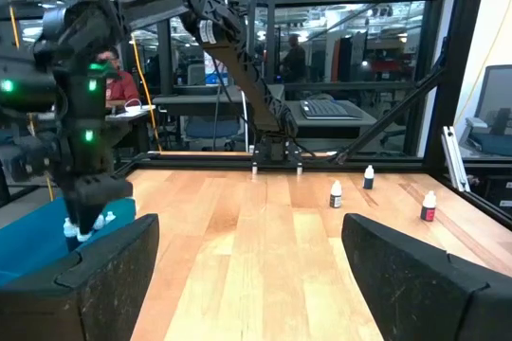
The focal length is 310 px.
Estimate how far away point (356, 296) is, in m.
0.342
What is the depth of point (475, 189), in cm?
66.7
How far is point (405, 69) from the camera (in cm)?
274.9
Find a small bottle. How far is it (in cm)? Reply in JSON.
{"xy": [429, 204], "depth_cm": 49.9}
